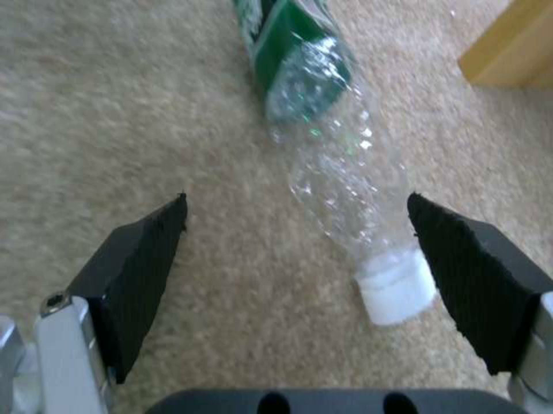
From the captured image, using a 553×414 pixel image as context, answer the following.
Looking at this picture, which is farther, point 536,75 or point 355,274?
point 536,75

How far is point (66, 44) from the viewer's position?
0.129m

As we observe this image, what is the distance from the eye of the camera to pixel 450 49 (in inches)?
12.61

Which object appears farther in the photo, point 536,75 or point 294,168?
point 536,75

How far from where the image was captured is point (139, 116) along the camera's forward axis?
133 millimetres

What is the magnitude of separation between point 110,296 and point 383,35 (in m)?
0.279

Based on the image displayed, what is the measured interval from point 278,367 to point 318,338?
0.023 meters

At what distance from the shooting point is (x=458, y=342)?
0.557 ft

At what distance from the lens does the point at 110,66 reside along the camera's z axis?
0.134 meters

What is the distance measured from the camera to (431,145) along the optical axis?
0.777ft

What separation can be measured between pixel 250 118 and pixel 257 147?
0.047 feet

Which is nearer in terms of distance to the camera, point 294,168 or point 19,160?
point 19,160

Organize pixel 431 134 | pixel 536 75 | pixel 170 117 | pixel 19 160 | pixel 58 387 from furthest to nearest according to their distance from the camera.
1. pixel 536 75
2. pixel 431 134
3. pixel 170 117
4. pixel 19 160
5. pixel 58 387

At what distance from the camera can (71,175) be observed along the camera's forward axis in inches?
4.41

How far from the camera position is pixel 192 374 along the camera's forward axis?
0.356ft

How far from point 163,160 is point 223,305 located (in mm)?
57

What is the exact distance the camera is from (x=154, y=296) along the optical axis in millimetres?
94

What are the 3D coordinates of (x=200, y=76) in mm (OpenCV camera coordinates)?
(-43, -54, 155)

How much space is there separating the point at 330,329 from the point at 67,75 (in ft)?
0.495

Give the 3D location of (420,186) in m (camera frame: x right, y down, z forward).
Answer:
(0.108, -0.011, 0.211)

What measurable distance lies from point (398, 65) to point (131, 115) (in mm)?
231

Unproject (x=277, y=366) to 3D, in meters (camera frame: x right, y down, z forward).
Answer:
(0.000, 0.053, 0.122)

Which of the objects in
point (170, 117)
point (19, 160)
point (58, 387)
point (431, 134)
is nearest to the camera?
point (58, 387)
